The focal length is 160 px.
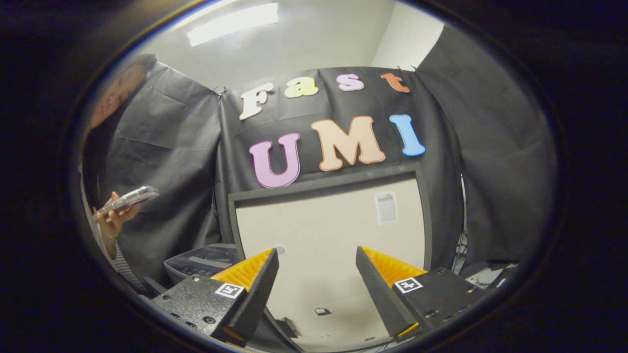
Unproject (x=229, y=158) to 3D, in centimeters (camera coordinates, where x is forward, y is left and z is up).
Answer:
(67.8, 42.1, 13.6)

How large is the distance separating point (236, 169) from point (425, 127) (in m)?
0.92

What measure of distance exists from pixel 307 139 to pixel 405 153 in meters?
0.41

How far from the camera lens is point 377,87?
66.1 centimetres

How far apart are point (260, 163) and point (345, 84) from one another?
0.63 m

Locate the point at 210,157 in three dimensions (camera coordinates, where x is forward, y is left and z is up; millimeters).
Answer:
(669, 536, 148)

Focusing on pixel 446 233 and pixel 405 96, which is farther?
pixel 405 96

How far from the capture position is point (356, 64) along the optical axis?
712 mm

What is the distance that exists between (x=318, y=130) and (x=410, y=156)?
1.352 feet

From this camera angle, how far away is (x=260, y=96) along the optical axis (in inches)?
28.43

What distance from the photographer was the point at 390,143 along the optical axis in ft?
1.98

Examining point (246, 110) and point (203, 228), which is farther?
point (246, 110)

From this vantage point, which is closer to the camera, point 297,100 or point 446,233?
point 446,233

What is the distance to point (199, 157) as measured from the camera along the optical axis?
2.007 feet

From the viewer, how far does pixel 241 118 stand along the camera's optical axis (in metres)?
0.72

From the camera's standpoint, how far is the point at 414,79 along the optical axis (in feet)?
2.14

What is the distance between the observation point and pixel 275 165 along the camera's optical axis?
65.2 cm

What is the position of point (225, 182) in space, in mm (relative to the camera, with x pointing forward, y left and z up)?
(657, 425, 4)

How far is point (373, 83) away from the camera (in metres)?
0.67

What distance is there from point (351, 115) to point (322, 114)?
5.14 inches

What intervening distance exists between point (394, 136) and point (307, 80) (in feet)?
1.88
